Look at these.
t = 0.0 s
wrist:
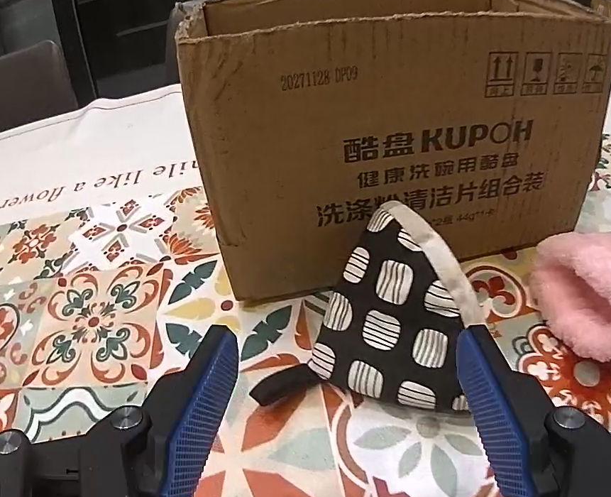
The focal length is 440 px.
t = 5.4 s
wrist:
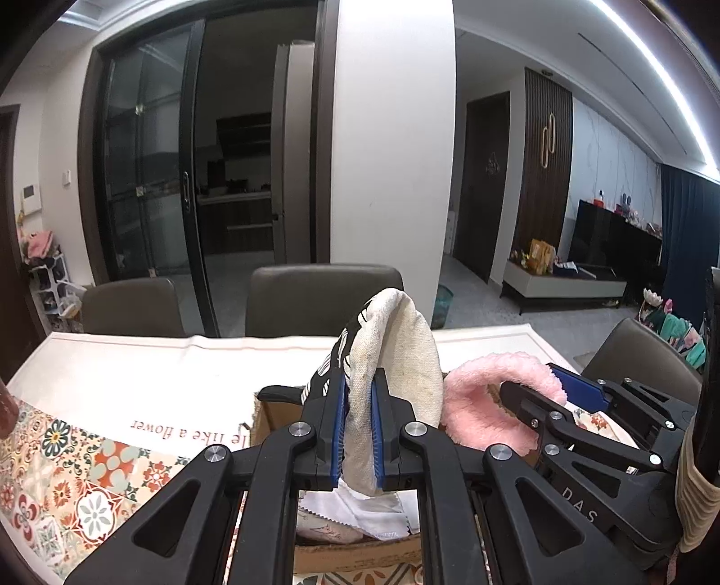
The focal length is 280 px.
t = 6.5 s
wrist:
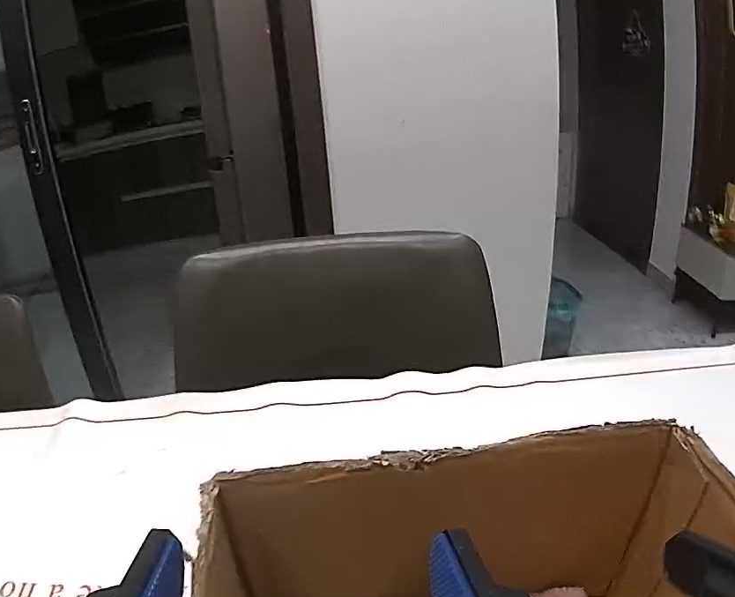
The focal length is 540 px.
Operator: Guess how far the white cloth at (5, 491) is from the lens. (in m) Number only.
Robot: 0.404
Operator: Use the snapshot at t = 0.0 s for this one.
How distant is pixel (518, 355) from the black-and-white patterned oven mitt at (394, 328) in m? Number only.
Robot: 0.076
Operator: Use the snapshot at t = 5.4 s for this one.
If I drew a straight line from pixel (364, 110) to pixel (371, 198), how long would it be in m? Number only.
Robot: 0.436
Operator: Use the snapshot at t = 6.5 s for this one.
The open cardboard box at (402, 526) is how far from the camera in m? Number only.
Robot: 0.236
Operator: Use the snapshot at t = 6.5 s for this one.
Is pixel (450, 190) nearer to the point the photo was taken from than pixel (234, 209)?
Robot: Yes.
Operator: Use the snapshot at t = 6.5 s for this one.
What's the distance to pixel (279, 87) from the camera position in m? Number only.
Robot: 1.251
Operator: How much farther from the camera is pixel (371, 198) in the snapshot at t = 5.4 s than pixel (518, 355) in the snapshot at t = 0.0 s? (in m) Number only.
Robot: 1.032
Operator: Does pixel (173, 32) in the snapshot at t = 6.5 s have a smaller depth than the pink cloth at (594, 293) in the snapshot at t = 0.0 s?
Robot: No.
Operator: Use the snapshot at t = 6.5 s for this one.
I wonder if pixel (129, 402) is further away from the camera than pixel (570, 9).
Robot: No.
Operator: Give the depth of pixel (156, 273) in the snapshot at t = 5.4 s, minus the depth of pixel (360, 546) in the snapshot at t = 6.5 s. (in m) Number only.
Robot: 1.132
